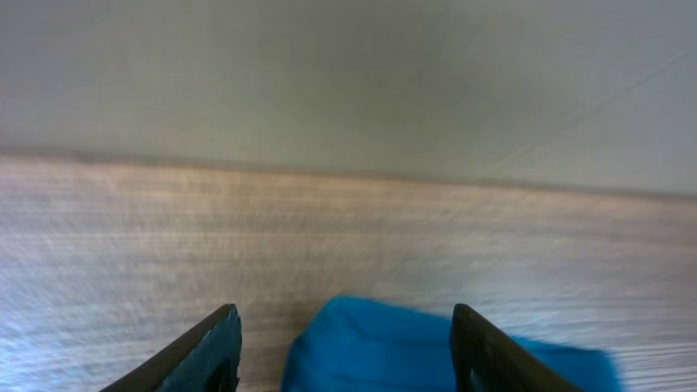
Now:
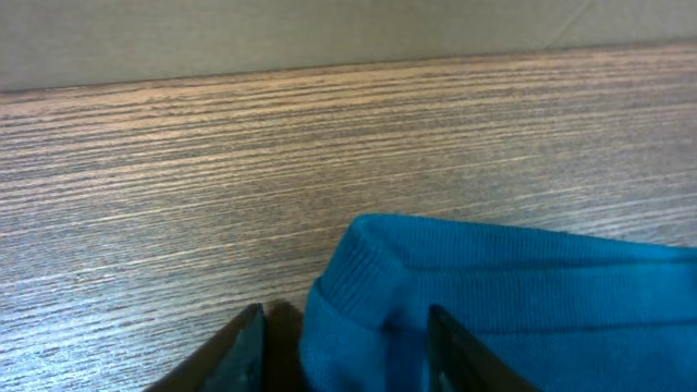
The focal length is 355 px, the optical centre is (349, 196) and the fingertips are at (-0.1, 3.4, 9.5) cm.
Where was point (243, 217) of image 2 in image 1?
[246, 282]
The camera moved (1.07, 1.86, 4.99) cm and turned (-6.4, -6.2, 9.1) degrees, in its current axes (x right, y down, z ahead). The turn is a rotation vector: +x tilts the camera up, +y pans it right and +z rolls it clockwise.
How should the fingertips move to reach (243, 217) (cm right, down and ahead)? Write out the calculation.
In image 1: (246, 282)
Lens distortion: small
Corrected for the turn = (246, 282) rotated by (6.4, 6.2, -9.1) degrees = (299, 251)
Shift in x = 299 - 243 = 56 px
Pixels from centre = 299 - 349 = -50 px
Depth = (focal length * move right - pixels from centre * move ahead) / shift = (355 * 1.07 - (-50) * 4.99) / 56 = (379.85 - (-249.5)) / 56 = 629.35 / 56 = 11.2 cm
Right of the camera = (x - centre x) * depth / focal length = (243 - 349) * 11.2 / 355 = -3.3 cm
Down from the camera = (y - centre y) * depth / focal length = (217 - 196) * 11.2 / 355 = 0.7 cm
Offset = (right, down, depth) - fingertips = (-3.3, 0.7, 11.2) - (-0.1, 3.4, 9.5) = (-3.2, -2.7, 1.7) cm
Between the fingers? no
